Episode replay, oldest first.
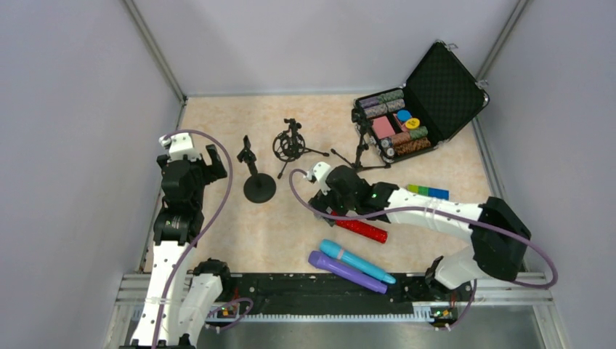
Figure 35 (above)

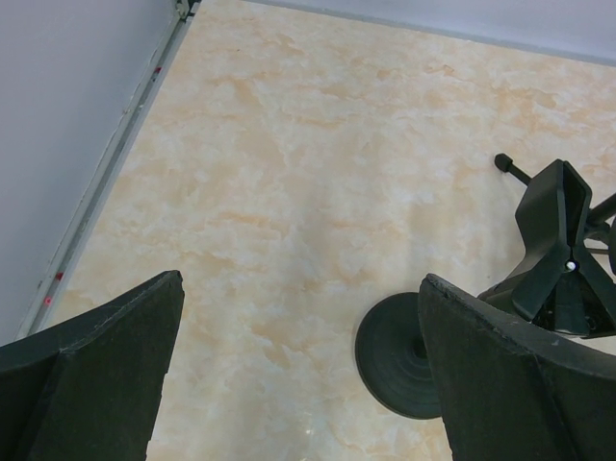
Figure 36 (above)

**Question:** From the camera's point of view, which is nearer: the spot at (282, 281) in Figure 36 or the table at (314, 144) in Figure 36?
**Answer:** the spot at (282, 281) in Figure 36

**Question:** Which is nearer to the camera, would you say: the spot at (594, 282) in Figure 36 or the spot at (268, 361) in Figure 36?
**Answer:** the spot at (594, 282) in Figure 36

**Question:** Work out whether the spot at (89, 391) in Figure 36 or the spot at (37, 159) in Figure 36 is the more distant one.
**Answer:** the spot at (37, 159) in Figure 36

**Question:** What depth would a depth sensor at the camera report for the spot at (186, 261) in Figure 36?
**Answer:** approx. 40.6 cm

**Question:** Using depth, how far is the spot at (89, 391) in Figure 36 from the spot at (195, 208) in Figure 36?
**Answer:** approx. 36.0 cm

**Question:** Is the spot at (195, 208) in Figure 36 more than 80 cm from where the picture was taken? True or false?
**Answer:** false

